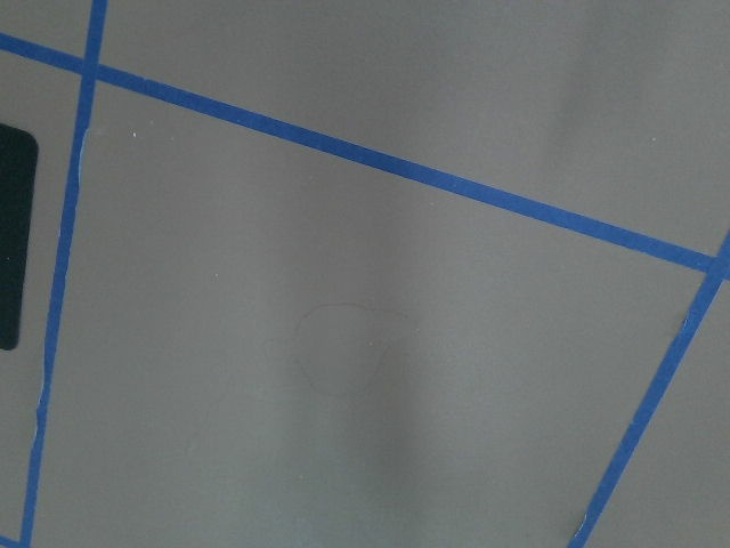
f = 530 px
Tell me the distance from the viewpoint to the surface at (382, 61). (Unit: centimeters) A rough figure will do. That's 30 centimeters.
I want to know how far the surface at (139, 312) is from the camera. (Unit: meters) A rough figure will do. 0.37 meters.
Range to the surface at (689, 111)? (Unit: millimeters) The depth is 286 millimeters.
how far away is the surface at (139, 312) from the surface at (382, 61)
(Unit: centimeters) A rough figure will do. Best guess: 24 centimeters.
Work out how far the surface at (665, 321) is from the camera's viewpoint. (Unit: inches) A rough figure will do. The surface at (665, 321) sits about 12 inches away.
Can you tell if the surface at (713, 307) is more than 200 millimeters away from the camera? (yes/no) Yes.
